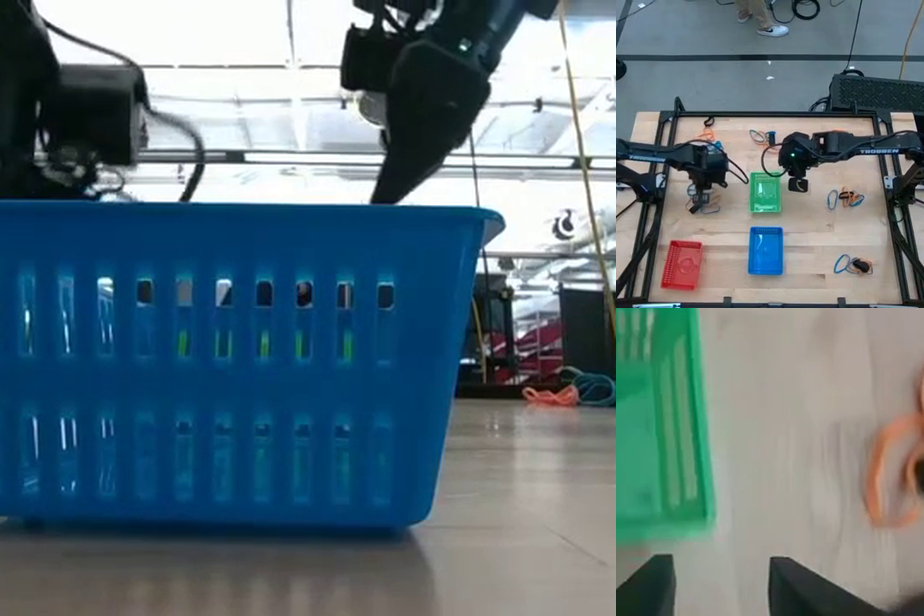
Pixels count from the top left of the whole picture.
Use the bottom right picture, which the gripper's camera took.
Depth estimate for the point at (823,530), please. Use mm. 284 mm
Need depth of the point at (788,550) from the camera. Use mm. 275 mm
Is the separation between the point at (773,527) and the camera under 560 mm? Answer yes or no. yes
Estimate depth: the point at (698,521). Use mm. 205 mm
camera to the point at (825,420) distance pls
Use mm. 299 mm
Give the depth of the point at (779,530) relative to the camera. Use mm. 276 mm
